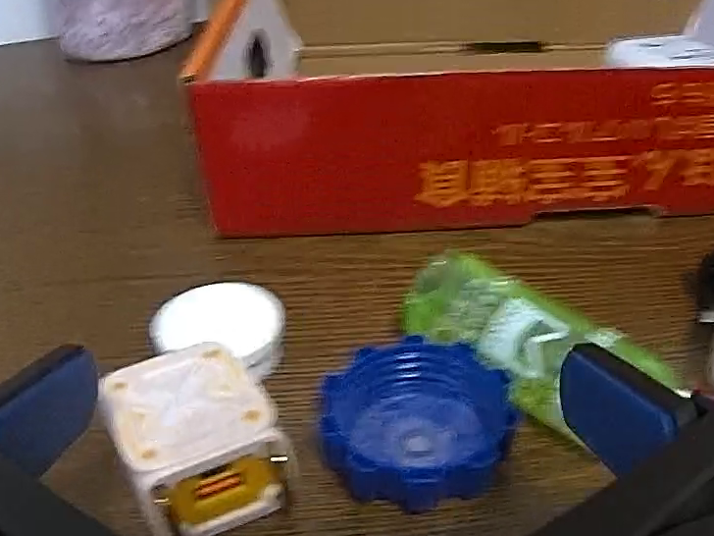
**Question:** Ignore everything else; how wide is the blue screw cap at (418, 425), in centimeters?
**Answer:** Something like 5.2 centimeters.

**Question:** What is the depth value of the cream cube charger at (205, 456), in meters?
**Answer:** It's roughly 0.163 meters from the lens.

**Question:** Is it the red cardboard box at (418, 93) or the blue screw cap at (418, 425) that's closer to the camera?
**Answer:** The blue screw cap sits closer.

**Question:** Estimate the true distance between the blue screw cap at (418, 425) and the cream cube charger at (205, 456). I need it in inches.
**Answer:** 2.5 inches or so.

